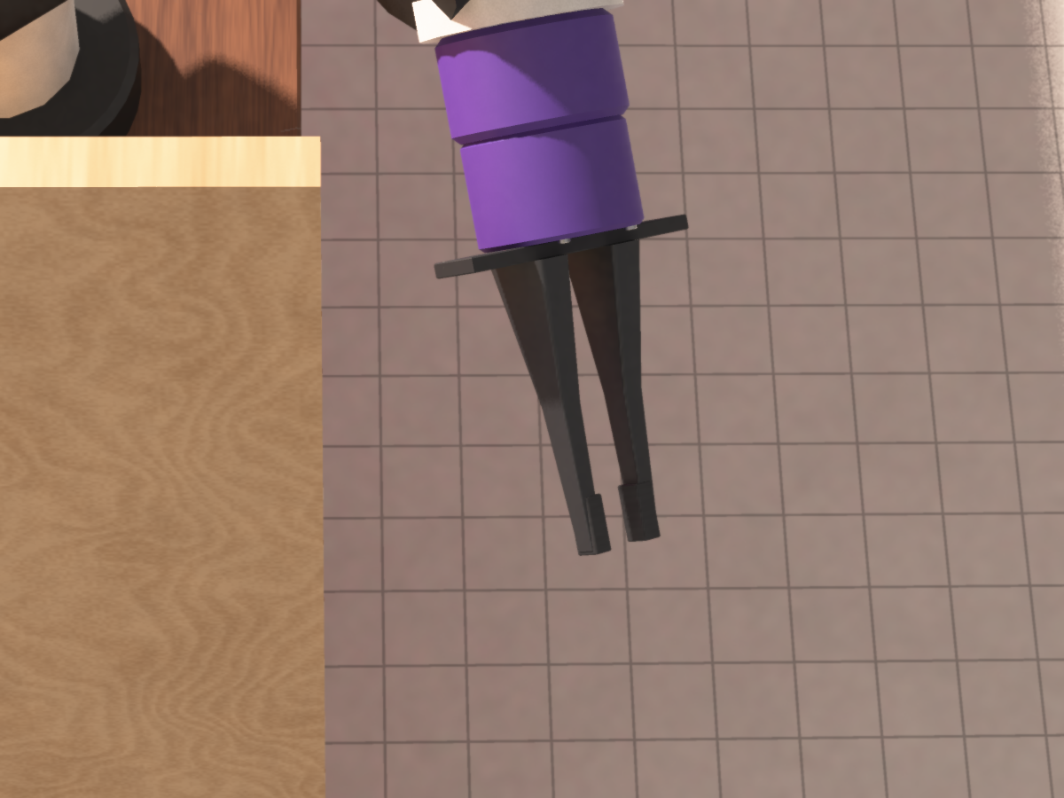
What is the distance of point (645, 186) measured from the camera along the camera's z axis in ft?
8.501

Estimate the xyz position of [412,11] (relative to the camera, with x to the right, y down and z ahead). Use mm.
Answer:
(-45, -148, 1361)

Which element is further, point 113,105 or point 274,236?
point 113,105

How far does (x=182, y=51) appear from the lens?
1.750m

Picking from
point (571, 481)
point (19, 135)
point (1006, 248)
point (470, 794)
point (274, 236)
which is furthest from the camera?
point (1006, 248)

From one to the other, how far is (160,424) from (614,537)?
1113 mm

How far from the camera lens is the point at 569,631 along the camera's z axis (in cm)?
242.1

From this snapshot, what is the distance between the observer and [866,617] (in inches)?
95.93

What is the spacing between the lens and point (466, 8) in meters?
1.329

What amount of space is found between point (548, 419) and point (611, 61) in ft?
0.452

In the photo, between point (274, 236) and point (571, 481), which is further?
point (571, 481)

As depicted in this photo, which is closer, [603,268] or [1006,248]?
[603,268]

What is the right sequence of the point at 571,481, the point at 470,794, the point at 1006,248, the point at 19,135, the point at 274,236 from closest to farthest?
the point at 274,236, the point at 571,481, the point at 19,135, the point at 470,794, the point at 1006,248

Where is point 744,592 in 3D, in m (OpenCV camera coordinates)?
(0.145, 0.132, 2.441)

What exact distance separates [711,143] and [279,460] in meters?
1.257

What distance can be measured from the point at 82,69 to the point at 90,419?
1.253ft

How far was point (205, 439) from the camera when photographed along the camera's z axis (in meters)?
1.376

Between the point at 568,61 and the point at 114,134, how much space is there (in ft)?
1.400

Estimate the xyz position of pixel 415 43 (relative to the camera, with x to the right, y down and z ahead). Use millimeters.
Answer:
(-86, -263, 2640)

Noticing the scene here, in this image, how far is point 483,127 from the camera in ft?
4.396

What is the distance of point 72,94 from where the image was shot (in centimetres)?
169.4

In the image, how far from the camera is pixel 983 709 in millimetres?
2409

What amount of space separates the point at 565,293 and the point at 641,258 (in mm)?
1215
